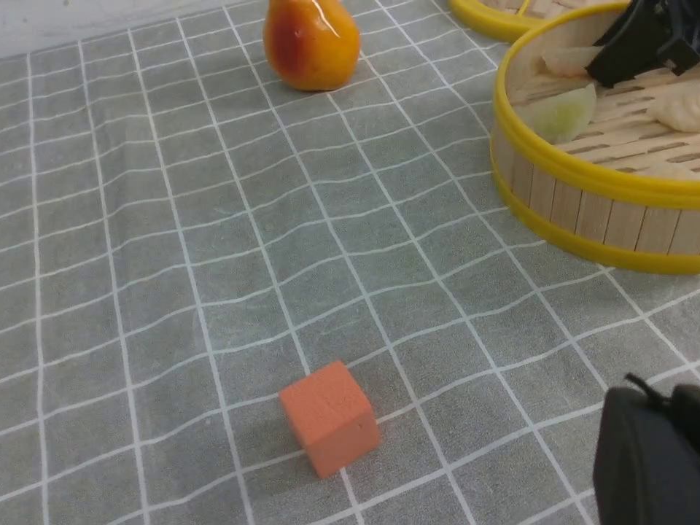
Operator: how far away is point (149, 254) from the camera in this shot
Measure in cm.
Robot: It's about 46.2 centimeters away.
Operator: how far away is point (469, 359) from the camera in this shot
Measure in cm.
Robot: It's about 36.6 centimeters away.
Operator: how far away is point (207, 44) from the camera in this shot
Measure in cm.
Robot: It's about 67.1 centimeters away.
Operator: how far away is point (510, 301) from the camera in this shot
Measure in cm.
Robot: It's about 39.2 centimeters away.
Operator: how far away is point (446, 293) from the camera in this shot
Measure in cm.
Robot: It's about 40.2 centimeters away.
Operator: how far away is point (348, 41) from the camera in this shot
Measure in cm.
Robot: It's about 54.5 centimeters away.
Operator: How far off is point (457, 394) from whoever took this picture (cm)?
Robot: 35.1 centimeters from the camera.
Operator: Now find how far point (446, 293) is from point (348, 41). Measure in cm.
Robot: They're about 25.3 centimeters apart.
